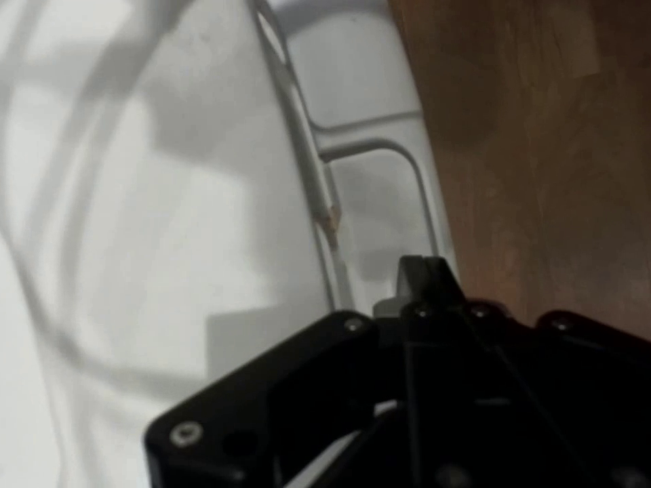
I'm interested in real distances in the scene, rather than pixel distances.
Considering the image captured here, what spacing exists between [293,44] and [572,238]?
2.330 ft

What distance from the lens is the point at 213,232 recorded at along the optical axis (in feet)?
0.502

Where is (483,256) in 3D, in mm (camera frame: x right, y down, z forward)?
(242, 19, 756)

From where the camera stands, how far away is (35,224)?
150 millimetres

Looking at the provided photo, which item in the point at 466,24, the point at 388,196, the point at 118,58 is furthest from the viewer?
the point at 466,24

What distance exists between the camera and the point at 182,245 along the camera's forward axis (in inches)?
6.01

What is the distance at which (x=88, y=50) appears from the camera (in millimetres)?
147

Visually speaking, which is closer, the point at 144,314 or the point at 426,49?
the point at 144,314

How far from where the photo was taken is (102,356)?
151 mm

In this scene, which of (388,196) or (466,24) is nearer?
(388,196)

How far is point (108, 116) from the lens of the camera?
5.88 inches

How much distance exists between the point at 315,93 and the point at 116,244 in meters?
0.080

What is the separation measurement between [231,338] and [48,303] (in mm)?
55

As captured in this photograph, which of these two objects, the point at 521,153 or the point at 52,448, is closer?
the point at 52,448

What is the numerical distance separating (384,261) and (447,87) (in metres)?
0.639

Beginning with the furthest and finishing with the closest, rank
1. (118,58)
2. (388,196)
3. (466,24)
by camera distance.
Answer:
(466,24)
(388,196)
(118,58)

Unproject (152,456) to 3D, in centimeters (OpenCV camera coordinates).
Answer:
(-2.8, 3.4, 8.0)

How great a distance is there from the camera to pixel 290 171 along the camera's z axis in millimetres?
155

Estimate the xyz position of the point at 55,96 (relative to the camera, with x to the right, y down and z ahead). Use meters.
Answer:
(-0.080, -0.043, 0.148)

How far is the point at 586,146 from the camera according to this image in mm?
749

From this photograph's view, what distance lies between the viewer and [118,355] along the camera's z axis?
151 mm

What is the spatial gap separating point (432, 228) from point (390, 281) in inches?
0.97

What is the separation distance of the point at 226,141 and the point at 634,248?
0.790 m
